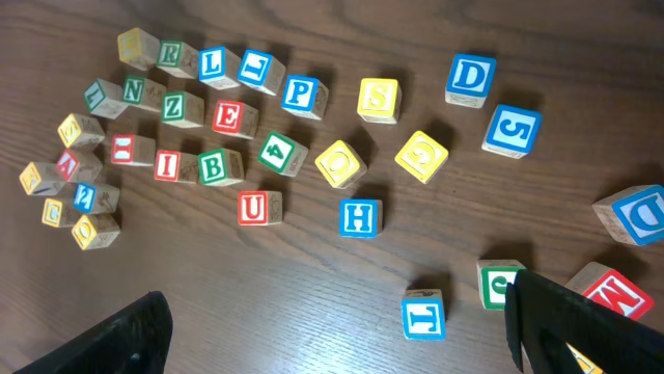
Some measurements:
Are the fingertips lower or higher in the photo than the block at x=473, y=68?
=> lower
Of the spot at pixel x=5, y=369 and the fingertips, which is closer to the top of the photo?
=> the fingertips
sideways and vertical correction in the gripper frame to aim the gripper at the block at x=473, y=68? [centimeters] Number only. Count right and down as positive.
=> 10.7, -4.7
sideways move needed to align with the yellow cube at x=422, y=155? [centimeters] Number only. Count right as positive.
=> 7.1
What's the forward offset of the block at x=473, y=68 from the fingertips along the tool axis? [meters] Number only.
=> 0.193
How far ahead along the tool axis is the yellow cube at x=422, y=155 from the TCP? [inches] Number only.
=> 6.8
